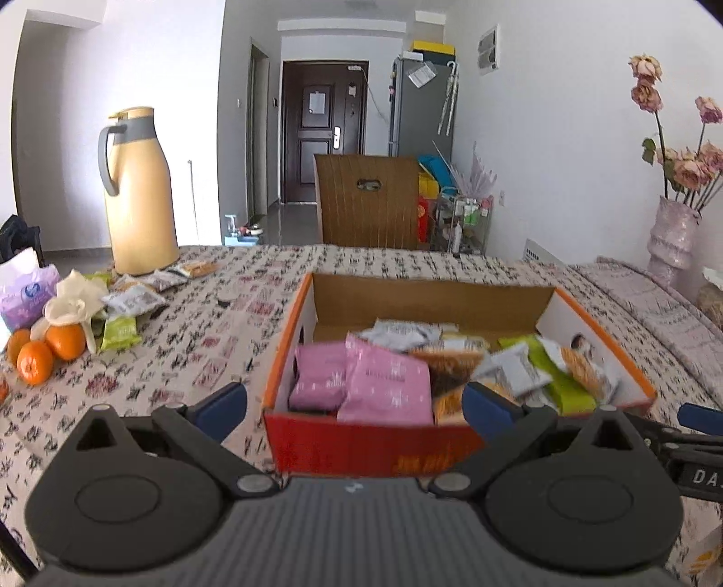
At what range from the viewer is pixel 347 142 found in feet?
14.14

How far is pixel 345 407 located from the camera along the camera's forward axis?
221mm

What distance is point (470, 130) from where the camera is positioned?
227.9cm

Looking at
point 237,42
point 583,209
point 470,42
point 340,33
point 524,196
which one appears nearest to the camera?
point 583,209

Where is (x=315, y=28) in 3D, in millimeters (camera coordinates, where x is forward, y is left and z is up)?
(3302, 526, 3554)

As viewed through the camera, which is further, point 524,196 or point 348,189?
point 524,196

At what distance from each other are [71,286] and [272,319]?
11.60 inches

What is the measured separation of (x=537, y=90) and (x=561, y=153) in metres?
0.41

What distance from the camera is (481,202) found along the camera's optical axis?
6.600 ft

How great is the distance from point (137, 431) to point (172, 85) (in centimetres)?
301.0

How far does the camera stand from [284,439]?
0.667 ft

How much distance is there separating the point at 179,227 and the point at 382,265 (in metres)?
2.60

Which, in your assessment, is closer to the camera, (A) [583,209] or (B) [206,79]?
(A) [583,209]

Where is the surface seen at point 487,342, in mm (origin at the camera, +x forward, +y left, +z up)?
(395, -163, -50)

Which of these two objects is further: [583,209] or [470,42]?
[470,42]

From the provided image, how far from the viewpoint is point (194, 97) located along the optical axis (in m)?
2.10

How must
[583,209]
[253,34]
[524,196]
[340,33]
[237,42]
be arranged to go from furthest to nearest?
[340,33] → [253,34] → [237,42] → [524,196] → [583,209]

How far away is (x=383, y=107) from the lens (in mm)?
4063

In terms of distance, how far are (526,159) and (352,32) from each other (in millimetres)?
3585

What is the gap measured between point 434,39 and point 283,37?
215.8 cm

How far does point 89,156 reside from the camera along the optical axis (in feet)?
7.26

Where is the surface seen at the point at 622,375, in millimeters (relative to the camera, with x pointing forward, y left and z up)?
(248, -261, -72)

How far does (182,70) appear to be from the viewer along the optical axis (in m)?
1.98
